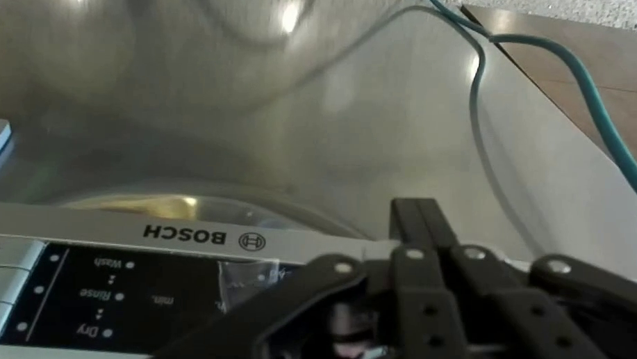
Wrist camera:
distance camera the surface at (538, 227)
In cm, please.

30.8 centimetres.

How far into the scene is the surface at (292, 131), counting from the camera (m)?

0.361 metres.

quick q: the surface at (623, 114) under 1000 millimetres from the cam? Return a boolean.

True

